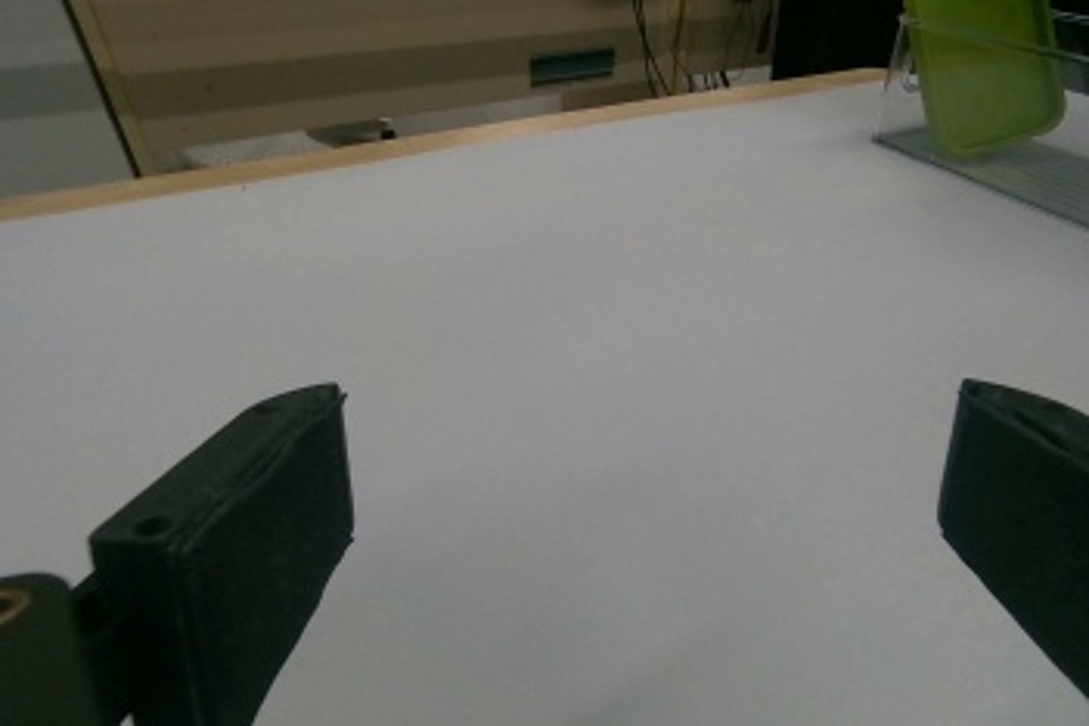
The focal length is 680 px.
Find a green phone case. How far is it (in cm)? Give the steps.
Pixel: (994, 85)
Edges: (920, 81), (1051, 59)
Span in the image = sqrt((1051 - 920)^2 + (81 - 59)^2) = 133 px
Real span: about 6.9 cm
Depth = focal length * real span / span in the image = 680 * 6.9 / 133 = 35.3 cm
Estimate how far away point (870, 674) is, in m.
0.152
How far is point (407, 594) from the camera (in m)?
0.168
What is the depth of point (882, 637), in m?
0.159
